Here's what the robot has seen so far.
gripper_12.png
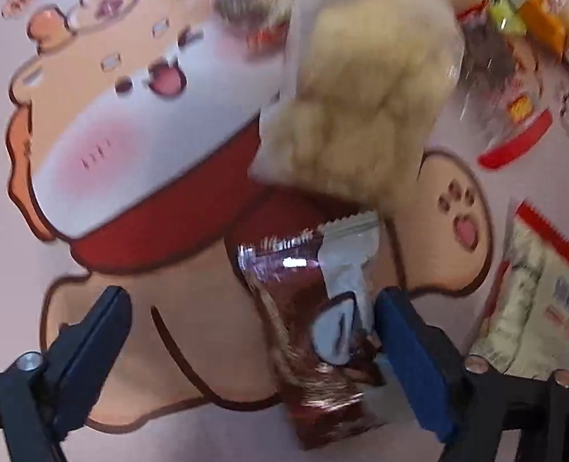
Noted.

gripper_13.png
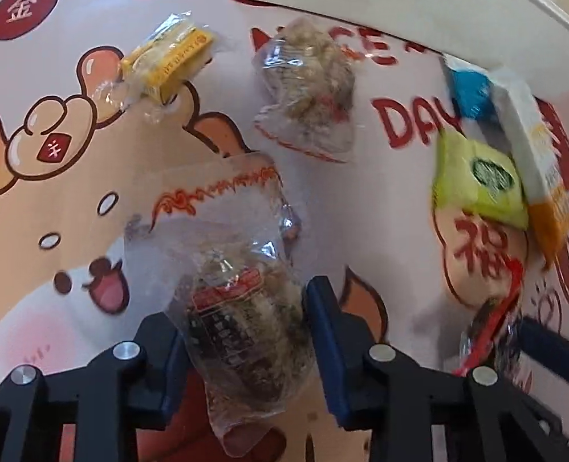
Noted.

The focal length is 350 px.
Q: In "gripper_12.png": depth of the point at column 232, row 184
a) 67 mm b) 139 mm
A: b)
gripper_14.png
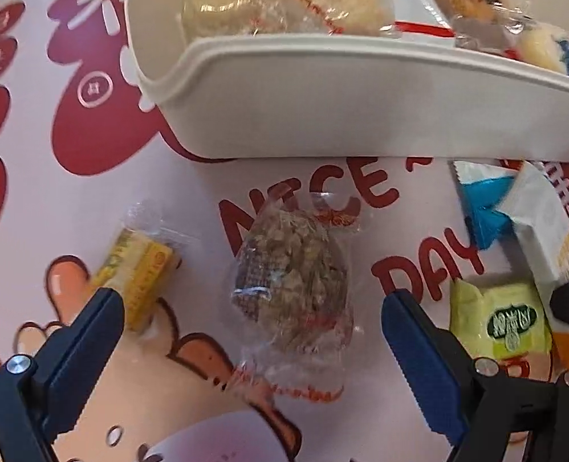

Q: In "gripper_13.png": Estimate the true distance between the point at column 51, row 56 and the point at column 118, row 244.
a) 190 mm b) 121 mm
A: b)
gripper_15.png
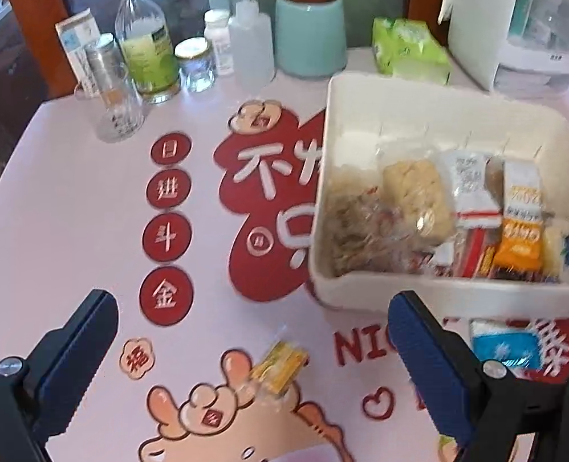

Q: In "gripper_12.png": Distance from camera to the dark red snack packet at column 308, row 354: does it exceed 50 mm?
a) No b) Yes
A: b)
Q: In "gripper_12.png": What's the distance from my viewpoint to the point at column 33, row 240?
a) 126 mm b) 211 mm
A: a)
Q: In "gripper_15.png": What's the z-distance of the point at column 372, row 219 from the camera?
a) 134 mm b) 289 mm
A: b)
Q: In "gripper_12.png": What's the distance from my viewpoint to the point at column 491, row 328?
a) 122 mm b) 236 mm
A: a)
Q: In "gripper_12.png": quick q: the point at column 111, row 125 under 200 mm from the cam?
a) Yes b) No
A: a)
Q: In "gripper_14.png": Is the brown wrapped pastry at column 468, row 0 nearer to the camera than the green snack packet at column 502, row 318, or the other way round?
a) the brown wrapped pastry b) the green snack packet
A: b)
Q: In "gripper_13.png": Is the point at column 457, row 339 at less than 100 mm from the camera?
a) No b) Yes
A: a)
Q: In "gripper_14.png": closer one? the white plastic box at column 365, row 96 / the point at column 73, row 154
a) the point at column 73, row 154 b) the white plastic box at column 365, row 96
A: b)
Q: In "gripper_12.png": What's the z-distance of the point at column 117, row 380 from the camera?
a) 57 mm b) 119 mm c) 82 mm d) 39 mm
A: b)
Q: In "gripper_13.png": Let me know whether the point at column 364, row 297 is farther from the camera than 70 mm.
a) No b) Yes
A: b)
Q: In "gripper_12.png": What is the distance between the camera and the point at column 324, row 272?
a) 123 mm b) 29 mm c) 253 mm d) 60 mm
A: a)
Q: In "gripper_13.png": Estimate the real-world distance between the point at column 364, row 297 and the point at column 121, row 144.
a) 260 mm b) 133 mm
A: b)
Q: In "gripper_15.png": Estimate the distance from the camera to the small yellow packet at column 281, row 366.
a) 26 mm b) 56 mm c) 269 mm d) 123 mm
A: c)
